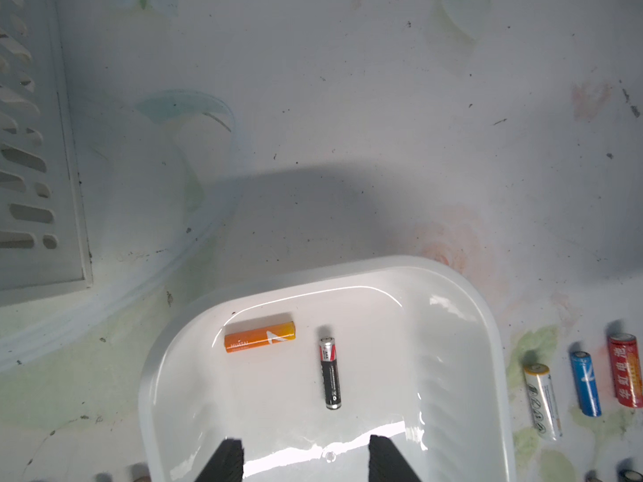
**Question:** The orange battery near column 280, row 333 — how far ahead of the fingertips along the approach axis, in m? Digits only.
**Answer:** 0.085

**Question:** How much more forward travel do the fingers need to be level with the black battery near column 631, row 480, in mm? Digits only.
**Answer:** 68

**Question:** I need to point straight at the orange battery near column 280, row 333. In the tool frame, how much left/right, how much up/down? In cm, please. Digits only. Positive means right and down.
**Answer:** (-1.6, 2.7)

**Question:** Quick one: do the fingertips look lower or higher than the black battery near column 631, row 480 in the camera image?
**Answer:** higher

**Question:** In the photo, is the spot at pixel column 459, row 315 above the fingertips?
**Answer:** yes

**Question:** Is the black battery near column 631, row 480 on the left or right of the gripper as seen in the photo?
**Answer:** right

